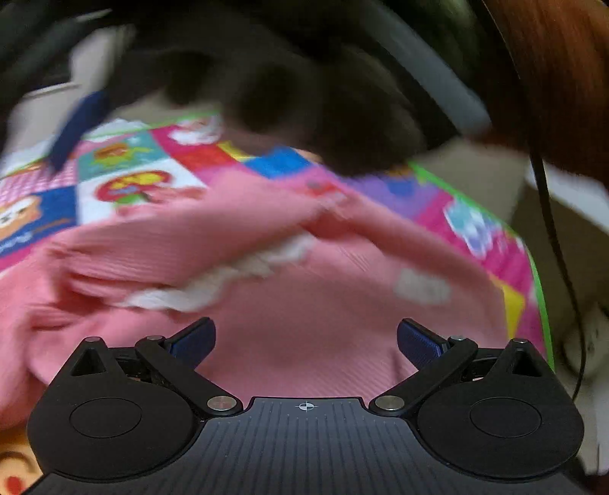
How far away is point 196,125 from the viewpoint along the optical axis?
57.2 centimetres

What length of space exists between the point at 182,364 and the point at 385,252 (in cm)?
21.5

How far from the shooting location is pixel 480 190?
1.396 feet

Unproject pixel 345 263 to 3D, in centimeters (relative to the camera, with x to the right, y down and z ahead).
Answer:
(3.2, 0.9, 24.2)

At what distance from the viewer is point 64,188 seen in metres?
0.341

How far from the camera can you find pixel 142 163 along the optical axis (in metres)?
0.458

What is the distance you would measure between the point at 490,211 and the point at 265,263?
1.372ft

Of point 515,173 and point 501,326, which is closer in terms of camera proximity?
point 501,326

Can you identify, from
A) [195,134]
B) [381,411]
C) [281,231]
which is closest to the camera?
[381,411]

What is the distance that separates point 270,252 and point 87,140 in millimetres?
686

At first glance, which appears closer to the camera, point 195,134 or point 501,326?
point 501,326

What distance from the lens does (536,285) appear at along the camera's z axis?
0.293 meters

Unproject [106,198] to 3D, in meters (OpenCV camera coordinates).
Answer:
(-0.283, -0.077, 0.328)

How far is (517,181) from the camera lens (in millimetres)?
388

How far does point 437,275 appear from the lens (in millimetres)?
247

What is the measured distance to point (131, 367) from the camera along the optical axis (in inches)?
3.10

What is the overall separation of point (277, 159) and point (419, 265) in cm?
34.2

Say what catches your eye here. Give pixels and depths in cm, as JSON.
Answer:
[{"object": "pink garment", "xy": [297, 316], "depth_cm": 19.5}]
